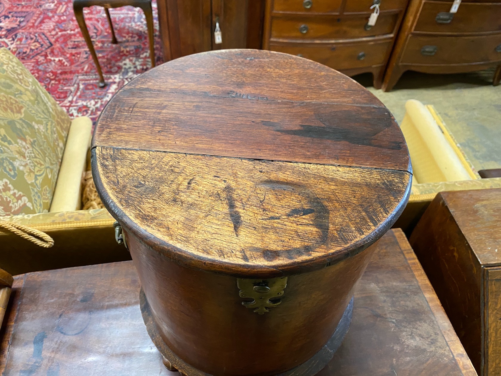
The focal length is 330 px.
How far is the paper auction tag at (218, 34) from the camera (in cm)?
230.9
